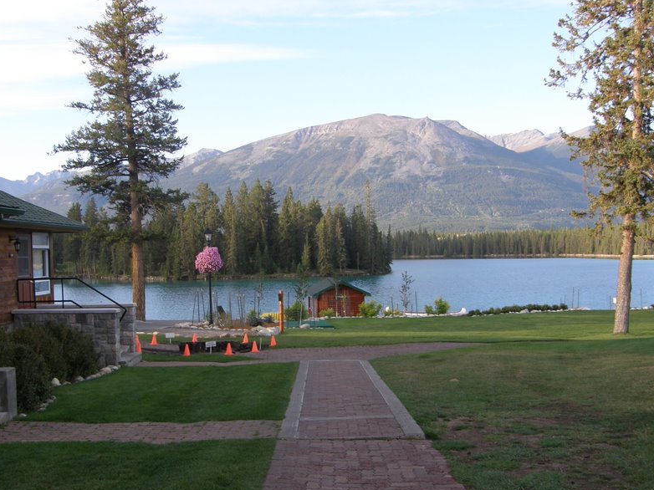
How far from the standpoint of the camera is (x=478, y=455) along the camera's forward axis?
666 cm

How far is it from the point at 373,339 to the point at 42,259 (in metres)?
10.2

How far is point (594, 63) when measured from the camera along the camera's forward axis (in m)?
22.7

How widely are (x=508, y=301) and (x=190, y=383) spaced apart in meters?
43.8

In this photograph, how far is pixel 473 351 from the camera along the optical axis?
16.9 meters

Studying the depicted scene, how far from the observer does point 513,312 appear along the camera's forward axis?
36751 mm

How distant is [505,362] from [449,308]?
102 feet

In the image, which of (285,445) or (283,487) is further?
(285,445)

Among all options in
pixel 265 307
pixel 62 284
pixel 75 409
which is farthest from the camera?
pixel 265 307

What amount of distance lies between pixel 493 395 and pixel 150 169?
26.4 meters

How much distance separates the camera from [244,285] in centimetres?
7590

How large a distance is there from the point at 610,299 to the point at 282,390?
4815 centimetres

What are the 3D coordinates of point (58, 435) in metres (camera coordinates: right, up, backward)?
(-3.07, -2.18, -7.84)

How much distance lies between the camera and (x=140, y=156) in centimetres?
3271

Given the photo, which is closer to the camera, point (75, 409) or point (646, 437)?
point (646, 437)

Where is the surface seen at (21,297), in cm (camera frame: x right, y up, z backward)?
(-711, -122, -1601)

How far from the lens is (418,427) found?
785 cm

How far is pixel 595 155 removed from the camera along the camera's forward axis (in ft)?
74.4

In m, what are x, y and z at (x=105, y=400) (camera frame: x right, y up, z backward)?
(-3.26, -2.29, -10.10)

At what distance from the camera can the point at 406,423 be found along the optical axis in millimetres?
8067

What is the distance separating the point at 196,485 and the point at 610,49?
68.4 feet

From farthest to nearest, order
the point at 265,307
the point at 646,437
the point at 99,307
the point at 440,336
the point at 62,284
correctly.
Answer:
the point at 265,307 > the point at 440,336 > the point at 62,284 > the point at 99,307 > the point at 646,437

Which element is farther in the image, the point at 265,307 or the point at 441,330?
the point at 265,307
